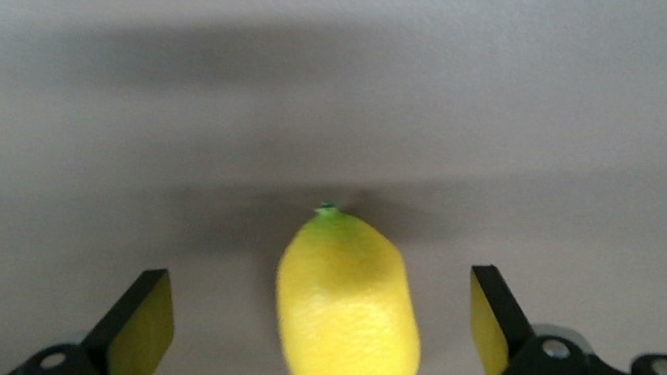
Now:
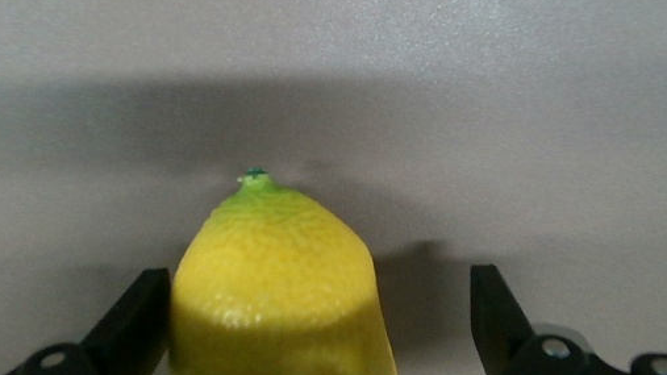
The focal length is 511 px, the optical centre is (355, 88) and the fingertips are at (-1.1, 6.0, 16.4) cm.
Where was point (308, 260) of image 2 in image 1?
[367, 266]
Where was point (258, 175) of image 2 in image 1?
[330, 208]
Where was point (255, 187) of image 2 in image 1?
[329, 216]
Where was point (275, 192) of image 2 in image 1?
[342, 219]
